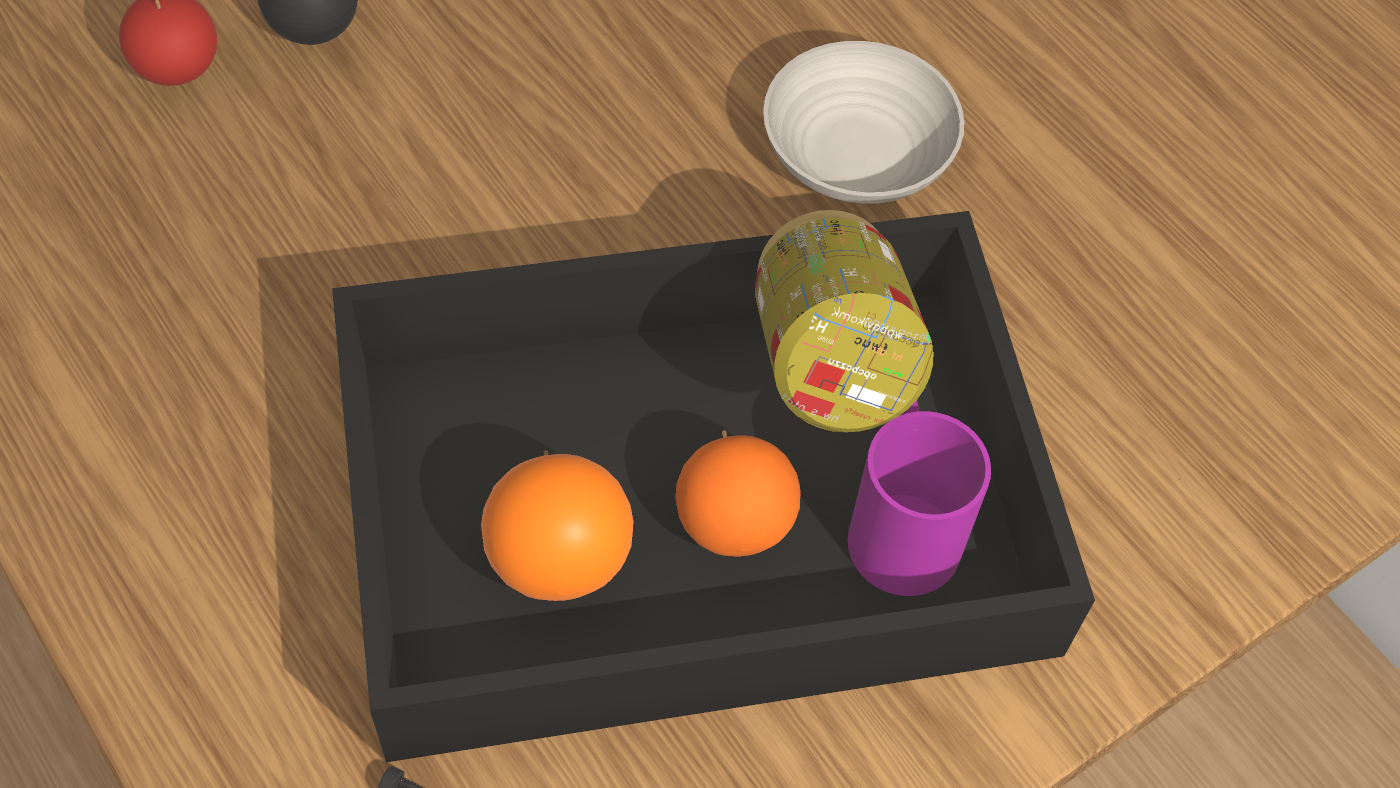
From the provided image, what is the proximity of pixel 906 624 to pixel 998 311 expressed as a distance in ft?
0.69

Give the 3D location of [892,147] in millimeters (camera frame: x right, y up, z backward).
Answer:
(128, 164, -1180)

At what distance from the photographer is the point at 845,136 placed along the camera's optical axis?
1.18 meters

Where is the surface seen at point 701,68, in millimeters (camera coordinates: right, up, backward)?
(1, 224, -1215)

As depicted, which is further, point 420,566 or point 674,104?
point 674,104

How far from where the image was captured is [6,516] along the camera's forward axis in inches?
39.97

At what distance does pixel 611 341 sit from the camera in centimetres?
109.2

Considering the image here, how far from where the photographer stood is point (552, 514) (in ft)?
3.07

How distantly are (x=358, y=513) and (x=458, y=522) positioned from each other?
9.1 centimetres

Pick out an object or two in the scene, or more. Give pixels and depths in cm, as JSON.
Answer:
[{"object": "jar", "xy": [841, 323], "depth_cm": 92.1}, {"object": "mug", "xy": [920, 481], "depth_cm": 102.3}]

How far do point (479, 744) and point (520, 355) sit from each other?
250 millimetres

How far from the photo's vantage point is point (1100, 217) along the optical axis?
1162mm

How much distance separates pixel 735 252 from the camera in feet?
3.42

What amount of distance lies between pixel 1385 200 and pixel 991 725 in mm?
477

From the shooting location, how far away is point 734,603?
1003mm

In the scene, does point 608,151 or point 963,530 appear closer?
point 963,530

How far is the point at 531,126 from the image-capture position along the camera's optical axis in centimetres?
118.2
